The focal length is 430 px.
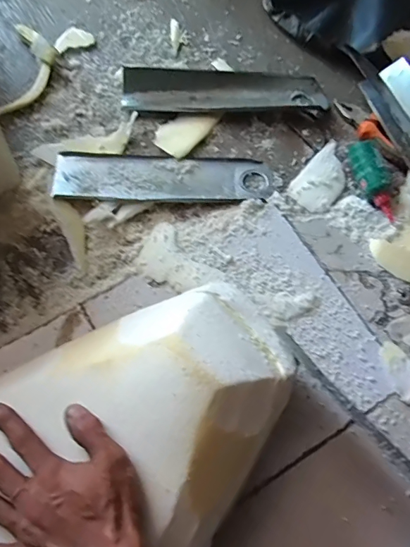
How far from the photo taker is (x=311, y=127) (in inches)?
25.73

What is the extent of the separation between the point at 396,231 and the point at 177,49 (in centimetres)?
44.5

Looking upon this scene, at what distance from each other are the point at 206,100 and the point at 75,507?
1.864ft

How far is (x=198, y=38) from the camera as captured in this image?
69.9cm

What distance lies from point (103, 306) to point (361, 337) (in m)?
0.327

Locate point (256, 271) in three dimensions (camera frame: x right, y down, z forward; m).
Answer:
(0.067, -0.002, 0.560)

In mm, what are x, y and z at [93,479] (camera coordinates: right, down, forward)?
(-89, 165, 342)

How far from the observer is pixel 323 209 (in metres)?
0.598

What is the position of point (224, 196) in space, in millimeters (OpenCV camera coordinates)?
(27, -109, 605)

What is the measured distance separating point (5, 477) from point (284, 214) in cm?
44.2

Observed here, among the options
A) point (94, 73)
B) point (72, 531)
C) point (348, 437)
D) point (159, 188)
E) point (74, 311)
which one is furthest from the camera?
point (94, 73)

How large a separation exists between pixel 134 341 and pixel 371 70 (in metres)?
0.561

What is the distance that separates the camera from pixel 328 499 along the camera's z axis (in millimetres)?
471

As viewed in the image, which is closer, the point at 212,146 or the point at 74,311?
the point at 74,311

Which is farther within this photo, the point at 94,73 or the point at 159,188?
the point at 94,73

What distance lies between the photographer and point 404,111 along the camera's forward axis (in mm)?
632

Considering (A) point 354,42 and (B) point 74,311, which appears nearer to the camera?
(B) point 74,311

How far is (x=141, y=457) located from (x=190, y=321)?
126 mm

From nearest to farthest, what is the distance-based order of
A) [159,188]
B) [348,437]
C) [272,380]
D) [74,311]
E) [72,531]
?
[72,531] → [272,380] → [348,437] → [74,311] → [159,188]

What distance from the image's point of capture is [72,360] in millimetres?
404

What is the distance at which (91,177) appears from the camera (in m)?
0.600

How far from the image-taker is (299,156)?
0.637 meters

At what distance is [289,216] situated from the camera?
0.593 meters
